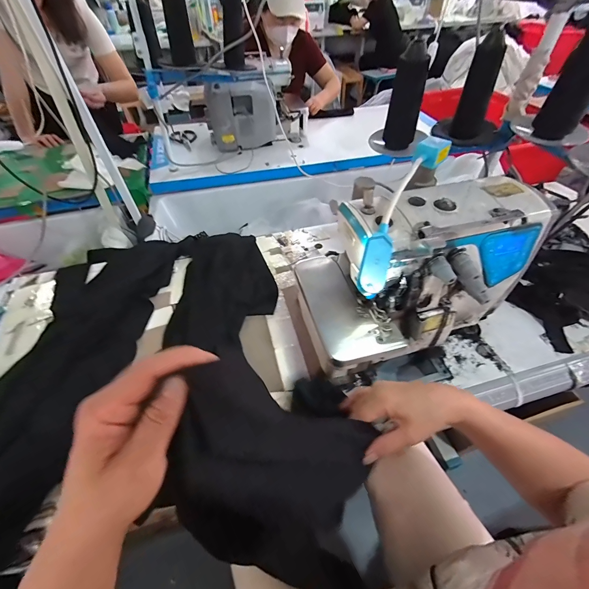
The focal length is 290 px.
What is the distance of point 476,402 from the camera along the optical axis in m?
0.333

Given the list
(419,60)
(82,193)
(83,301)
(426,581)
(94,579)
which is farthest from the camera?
(82,193)

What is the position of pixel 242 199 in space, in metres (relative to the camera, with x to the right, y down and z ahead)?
(-0.180, -0.329, 1.013)

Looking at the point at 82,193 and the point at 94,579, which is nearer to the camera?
the point at 94,579

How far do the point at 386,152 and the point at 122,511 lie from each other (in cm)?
70.4

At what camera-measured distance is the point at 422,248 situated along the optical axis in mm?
341

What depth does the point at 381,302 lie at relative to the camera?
438mm

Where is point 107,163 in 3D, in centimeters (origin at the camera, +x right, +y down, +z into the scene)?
(-45.3, -31.9, 70.9)

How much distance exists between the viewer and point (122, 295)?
1.987ft

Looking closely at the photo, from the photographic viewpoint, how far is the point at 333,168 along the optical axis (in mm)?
1073

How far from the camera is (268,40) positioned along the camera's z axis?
124.1 centimetres

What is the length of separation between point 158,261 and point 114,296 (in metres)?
0.129

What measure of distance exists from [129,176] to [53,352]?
649 millimetres

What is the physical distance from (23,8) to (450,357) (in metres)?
0.953

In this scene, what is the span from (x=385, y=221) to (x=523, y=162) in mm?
730

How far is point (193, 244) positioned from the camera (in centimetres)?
71.0

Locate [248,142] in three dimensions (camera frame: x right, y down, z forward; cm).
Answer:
(-16.5, -54.4, 104.7)

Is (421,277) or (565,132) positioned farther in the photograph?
(565,132)

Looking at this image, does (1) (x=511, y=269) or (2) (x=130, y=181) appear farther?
(2) (x=130, y=181)

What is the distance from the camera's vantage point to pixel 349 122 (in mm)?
1286

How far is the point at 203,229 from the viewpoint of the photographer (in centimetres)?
104.1

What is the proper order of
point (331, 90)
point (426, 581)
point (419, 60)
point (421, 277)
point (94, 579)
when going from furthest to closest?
point (331, 90), point (419, 60), point (421, 277), point (426, 581), point (94, 579)

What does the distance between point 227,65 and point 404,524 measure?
1.112 meters
